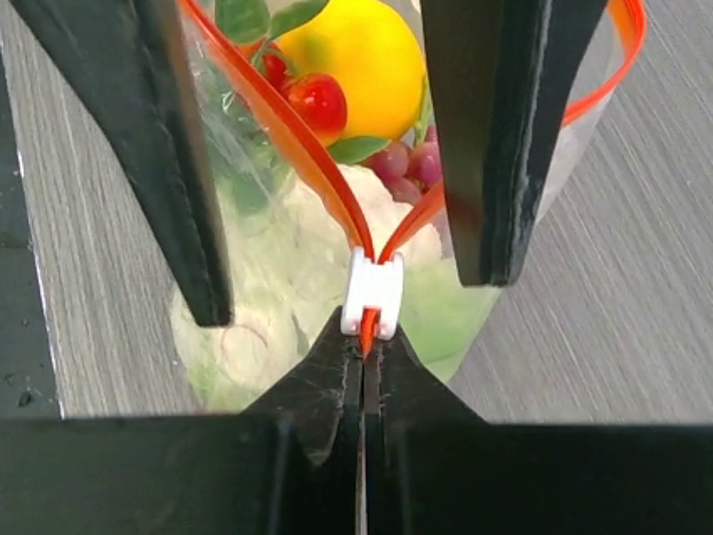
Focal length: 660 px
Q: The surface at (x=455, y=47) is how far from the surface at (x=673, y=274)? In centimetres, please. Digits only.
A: 39.1
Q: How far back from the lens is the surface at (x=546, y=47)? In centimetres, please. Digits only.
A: 8.5
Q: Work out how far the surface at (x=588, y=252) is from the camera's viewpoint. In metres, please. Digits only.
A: 0.429
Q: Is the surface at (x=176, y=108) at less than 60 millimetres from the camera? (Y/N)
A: N
